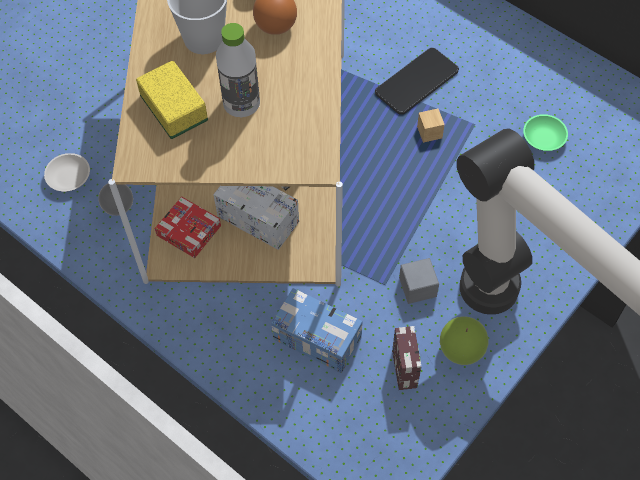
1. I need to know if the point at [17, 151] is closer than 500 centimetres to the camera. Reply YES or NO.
YES
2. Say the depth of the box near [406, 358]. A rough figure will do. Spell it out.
One hundred fifty-four centimetres
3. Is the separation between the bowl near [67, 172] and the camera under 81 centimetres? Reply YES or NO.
NO
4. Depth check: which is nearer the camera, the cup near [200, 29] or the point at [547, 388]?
The cup near [200, 29]
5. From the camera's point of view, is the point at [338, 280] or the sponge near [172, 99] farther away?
The point at [338, 280]
